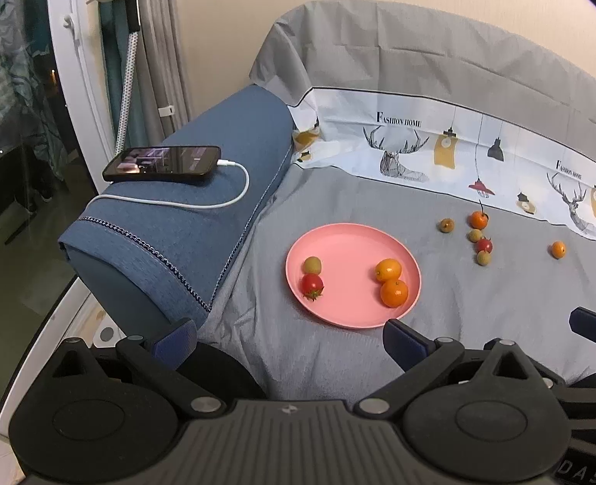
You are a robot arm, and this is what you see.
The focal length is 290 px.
### Along the viewing direction, how far away is the red tomato at [312, 284]? Spell it out.
thirty-eight centimetres

### Hey, which is nearer the camera, the small brown-green fruit at [311, 264] or the blue sofa armrest at [183, 224]?
the blue sofa armrest

### Depth check: which is nearer the camera, the phone at [162, 169] or the pink plate at [349, 245]?
the phone

